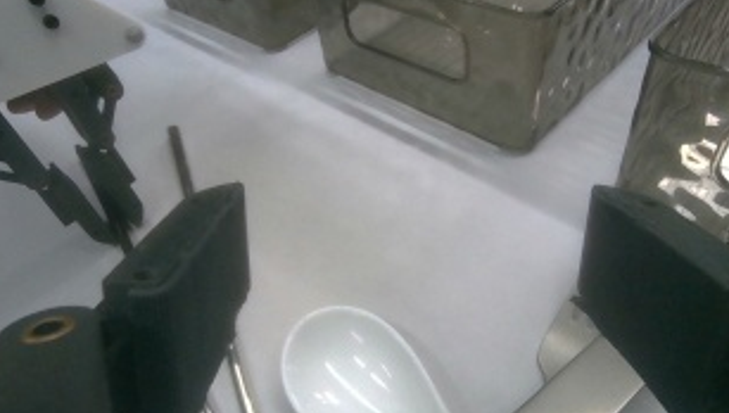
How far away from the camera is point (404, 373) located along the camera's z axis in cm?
18.7

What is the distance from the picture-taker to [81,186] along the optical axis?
28.5 cm

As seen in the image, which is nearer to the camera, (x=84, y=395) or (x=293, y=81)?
(x=84, y=395)

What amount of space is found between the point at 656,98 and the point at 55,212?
25.5 cm

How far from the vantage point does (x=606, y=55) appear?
10.88 inches

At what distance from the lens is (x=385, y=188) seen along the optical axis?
0.840 ft

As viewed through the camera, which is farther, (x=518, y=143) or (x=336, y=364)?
(x=518, y=143)

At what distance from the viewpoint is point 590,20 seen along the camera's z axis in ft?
0.781

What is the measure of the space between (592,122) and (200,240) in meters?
0.249

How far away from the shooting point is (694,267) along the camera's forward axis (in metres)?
0.072

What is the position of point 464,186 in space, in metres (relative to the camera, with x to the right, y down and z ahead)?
(0.048, -0.010, 0.251)

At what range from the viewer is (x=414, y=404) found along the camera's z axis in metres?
0.181

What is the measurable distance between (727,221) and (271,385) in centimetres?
18.4

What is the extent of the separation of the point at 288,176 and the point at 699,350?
0.219 metres

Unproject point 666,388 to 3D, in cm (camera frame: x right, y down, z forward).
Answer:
(4.6, 2.8, 7.9)

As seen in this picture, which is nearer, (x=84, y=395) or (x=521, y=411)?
(x=84, y=395)

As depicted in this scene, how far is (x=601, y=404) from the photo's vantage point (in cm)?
15.8

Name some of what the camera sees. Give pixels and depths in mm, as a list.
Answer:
- white spoon (369, 388): 187 mm
